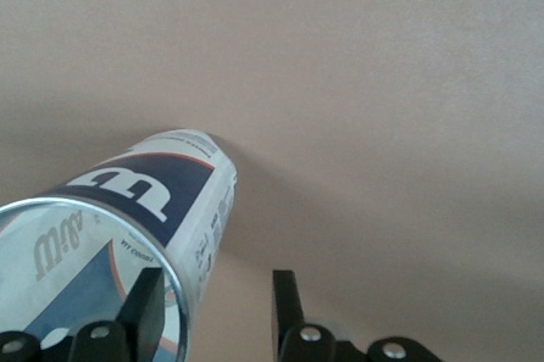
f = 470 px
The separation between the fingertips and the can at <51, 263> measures 75 mm.
